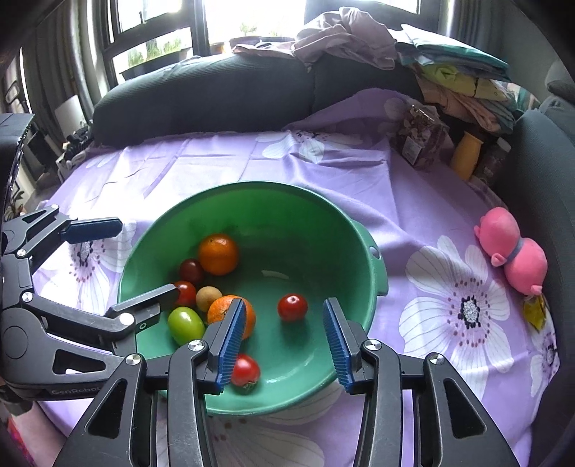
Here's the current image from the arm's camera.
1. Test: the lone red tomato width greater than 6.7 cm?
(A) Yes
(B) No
B
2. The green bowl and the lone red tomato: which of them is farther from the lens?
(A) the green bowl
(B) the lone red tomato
B
